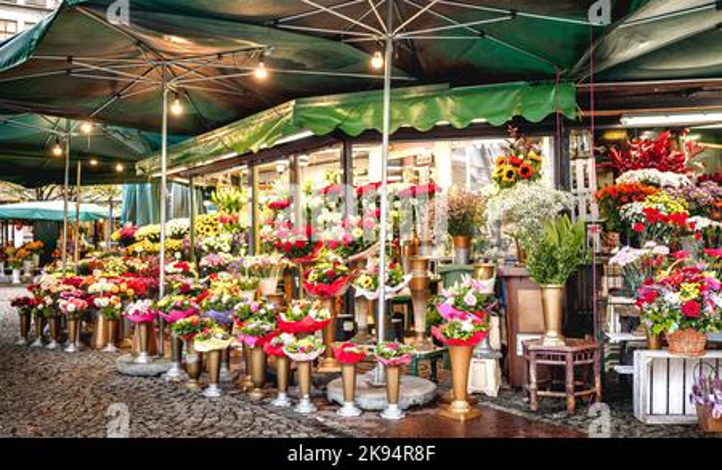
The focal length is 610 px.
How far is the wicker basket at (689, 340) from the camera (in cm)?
505.9
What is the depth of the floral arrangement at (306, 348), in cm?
548.4
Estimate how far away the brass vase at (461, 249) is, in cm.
699.6
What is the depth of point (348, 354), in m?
5.352
